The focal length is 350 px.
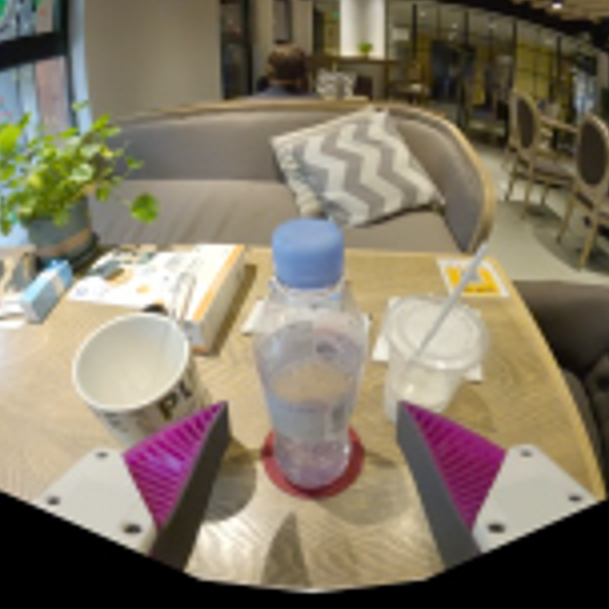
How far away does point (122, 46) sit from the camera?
4.758 ft

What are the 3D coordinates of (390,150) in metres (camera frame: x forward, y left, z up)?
(1.089, -0.294, 0.524)

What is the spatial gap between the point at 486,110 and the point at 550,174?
149.28 inches

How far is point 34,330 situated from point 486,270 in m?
0.73

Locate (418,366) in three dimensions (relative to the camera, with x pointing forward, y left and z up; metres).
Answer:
(0.249, -0.084, -0.047)

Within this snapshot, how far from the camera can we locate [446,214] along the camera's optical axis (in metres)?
1.10

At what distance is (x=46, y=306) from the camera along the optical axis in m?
0.43

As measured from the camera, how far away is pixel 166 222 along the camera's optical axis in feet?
3.77

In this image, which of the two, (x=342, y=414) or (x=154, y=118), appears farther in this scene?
(x=154, y=118)

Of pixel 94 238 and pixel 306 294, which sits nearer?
pixel 306 294

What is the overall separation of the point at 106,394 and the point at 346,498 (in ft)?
0.69

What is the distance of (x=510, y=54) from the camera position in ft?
13.20

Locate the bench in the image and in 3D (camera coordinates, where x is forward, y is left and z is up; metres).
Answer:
(202, 202), at (1.247, 0.390, 0.380)

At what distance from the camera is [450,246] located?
99.6cm

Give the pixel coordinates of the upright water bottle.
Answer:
(314, 350)

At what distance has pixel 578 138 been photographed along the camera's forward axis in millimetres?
1535

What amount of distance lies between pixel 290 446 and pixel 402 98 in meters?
5.28

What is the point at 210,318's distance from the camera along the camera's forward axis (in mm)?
391

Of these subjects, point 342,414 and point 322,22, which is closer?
point 342,414
